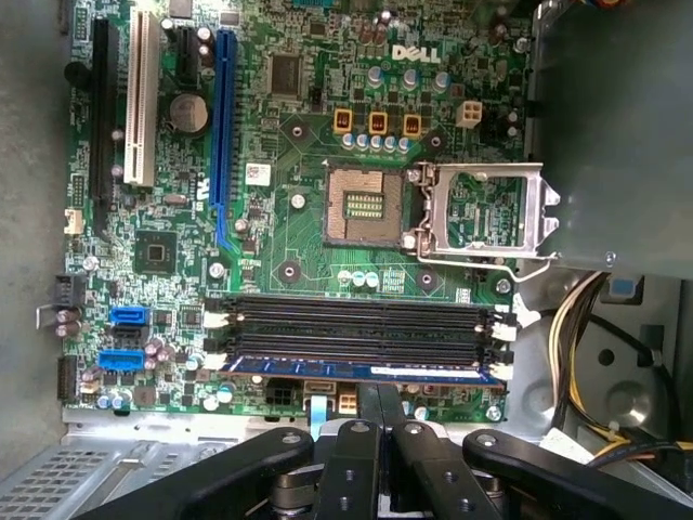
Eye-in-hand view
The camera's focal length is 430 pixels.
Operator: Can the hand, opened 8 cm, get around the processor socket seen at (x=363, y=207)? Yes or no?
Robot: yes
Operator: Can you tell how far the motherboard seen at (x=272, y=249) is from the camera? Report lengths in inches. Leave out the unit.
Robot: 9.1
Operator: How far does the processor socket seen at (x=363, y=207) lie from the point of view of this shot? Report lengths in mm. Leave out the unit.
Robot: 231
